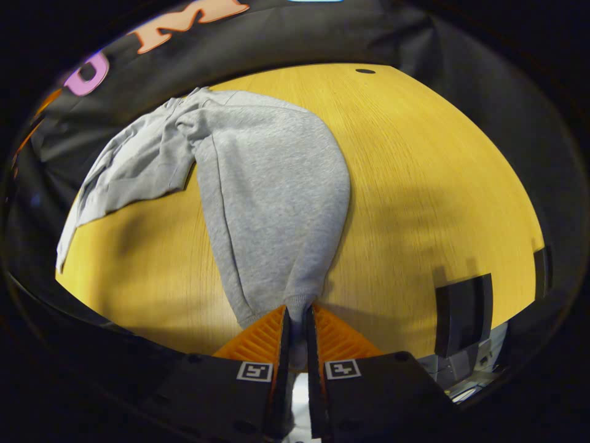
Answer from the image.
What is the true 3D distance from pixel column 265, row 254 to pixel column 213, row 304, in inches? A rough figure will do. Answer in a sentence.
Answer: Pixel column 265, row 254 and pixel column 213, row 304 sit about 3 inches from each other.
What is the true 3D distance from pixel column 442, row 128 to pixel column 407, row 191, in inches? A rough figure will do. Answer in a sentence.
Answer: Pixel column 442, row 128 and pixel column 407, row 191 sit about 7 inches from each other.
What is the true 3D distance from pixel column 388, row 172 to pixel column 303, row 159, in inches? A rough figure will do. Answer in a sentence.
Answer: Pixel column 388, row 172 and pixel column 303, row 159 sit about 4 inches from each other.
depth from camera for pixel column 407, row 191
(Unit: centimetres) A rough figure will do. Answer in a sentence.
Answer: Seen from the camera, pixel column 407, row 191 lies at a depth of 17 centimetres.
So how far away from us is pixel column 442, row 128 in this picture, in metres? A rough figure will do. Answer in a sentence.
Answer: Looking through the camera, pixel column 442, row 128 is about 0.21 metres away.
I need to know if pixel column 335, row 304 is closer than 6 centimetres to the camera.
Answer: no
